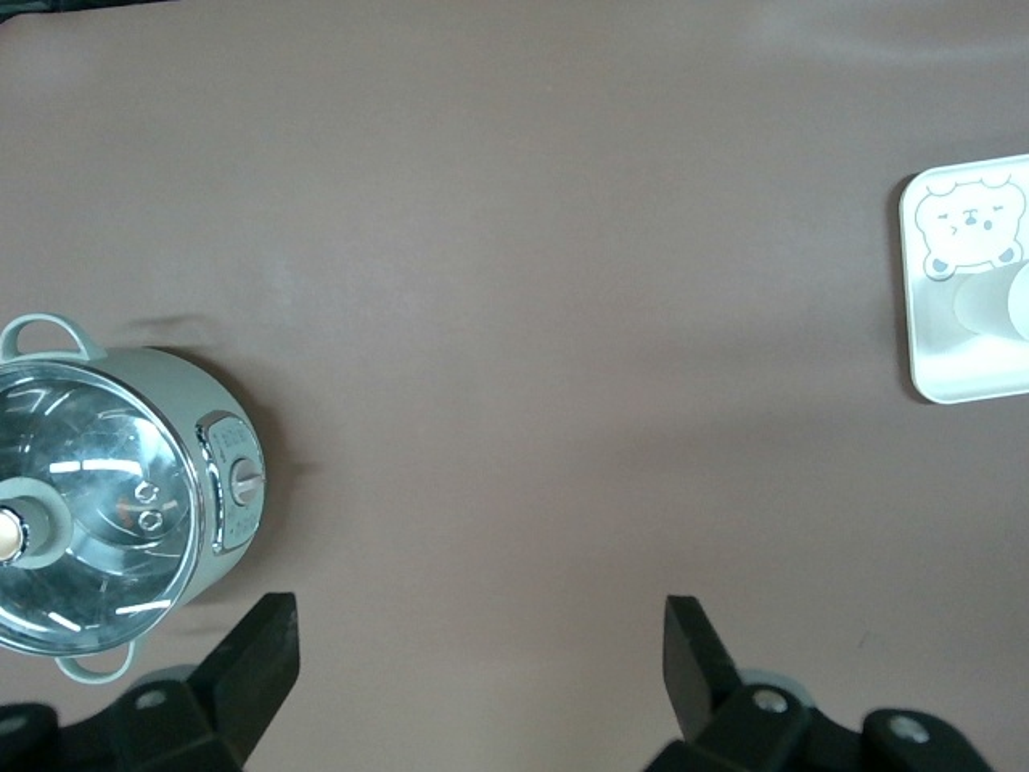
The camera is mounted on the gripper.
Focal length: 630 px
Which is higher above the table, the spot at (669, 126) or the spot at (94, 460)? The spot at (94, 460)
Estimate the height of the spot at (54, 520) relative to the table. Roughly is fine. 156mm
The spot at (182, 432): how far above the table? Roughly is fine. 118mm
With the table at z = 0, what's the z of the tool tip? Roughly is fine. 449mm
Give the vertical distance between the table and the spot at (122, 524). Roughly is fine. 80mm
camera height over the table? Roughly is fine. 605mm
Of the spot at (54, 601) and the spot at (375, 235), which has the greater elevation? The spot at (54, 601)
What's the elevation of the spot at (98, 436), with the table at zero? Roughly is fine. 61mm
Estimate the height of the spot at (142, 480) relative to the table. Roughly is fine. 74mm
